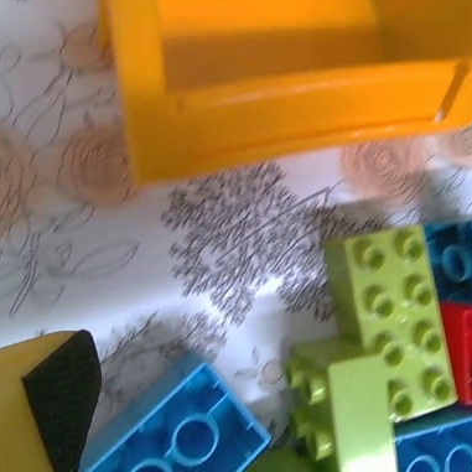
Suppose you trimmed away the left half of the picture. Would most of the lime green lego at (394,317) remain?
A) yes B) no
A
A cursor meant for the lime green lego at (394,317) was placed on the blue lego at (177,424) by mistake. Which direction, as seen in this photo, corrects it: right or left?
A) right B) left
A
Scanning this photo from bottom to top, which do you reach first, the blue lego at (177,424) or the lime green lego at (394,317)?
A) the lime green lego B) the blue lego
B
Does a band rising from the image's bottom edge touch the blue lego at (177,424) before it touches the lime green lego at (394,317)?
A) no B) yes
B
